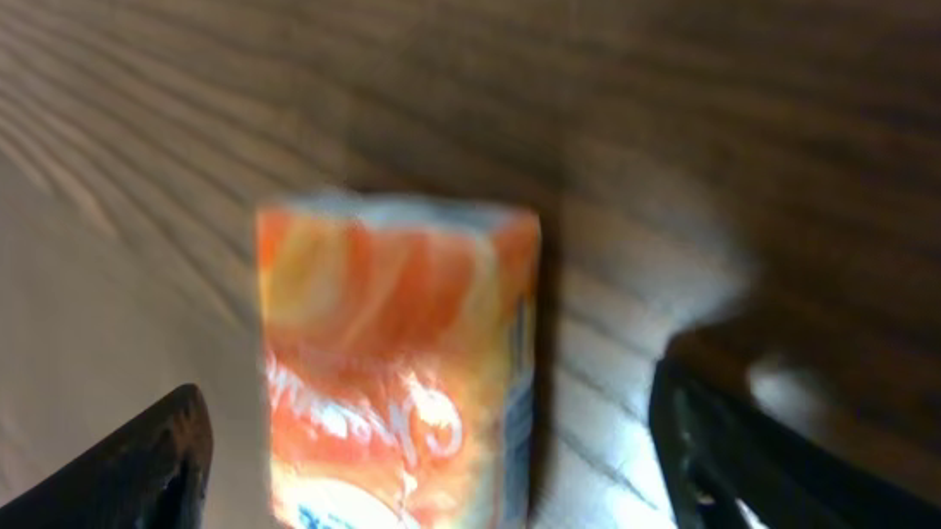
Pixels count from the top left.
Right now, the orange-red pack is 2.7 cm from the gripper tips.
